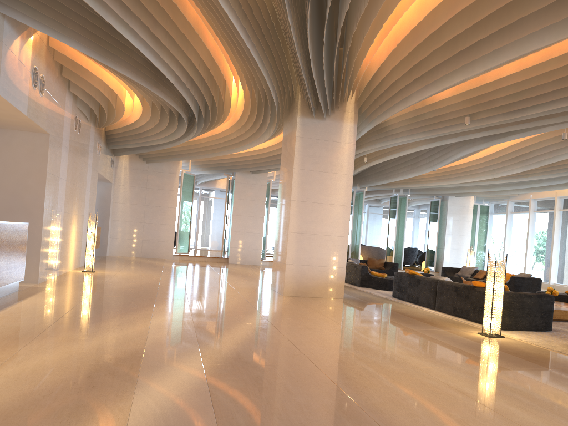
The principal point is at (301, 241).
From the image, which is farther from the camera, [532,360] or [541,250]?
[541,250]

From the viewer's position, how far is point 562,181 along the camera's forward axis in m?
15.2

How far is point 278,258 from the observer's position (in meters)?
10.3

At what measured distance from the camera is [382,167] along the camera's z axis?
17.5 meters

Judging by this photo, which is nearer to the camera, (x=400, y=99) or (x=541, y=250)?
(x=400, y=99)

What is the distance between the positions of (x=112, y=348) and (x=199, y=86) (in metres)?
5.66

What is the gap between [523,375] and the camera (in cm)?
468

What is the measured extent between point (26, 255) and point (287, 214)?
15.5 ft

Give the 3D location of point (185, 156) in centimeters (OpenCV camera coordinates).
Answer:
(-386, -285, 1642)

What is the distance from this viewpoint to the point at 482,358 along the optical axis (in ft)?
17.3

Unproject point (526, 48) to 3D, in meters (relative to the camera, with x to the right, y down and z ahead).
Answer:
(2.63, -2.25, 5.74)

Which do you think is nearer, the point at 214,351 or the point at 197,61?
the point at 214,351

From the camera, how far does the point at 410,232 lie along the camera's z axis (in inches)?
1151

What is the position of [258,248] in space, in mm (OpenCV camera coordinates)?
(-1647, 266, 19162)

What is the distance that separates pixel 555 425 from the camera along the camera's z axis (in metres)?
3.33

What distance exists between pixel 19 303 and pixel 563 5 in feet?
23.8

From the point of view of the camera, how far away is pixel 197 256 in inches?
743

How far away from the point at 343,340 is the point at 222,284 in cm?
562

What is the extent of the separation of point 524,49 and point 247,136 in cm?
817

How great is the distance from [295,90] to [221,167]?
31.7 feet

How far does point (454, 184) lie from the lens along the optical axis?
58.8 feet

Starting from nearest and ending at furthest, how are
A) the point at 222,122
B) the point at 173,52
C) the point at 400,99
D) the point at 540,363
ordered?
the point at 540,363
the point at 173,52
the point at 400,99
the point at 222,122

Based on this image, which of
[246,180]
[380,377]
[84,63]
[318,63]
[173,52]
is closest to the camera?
[380,377]
